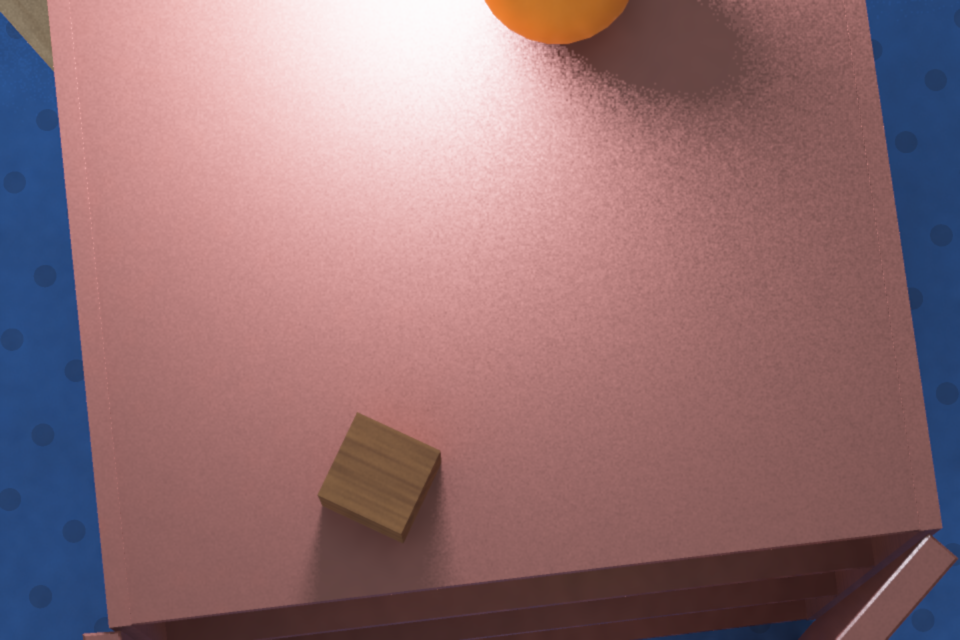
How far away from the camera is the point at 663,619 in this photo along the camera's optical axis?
1538 mm

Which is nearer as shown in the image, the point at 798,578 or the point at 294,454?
the point at 294,454

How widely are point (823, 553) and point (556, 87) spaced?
0.238 m

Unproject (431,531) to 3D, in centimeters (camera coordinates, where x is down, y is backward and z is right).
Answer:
(7.7, -114.1, -1.8)

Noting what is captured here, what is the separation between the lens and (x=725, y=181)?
116.4 cm

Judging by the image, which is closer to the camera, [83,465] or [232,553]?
[232,553]

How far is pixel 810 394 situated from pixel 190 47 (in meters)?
0.266

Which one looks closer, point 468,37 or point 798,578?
point 468,37

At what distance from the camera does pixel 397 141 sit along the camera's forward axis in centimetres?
116.7

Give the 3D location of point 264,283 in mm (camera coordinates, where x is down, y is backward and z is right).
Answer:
(-14, -1157, -80)

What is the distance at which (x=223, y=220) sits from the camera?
3.811 feet

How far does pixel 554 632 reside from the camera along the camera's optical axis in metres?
1.537

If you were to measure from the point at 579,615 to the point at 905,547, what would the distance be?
23.8 centimetres

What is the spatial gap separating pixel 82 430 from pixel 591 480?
48.3 centimetres

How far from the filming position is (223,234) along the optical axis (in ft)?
3.808

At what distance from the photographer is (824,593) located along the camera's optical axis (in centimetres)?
140.6

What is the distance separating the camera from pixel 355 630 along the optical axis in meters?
1.403
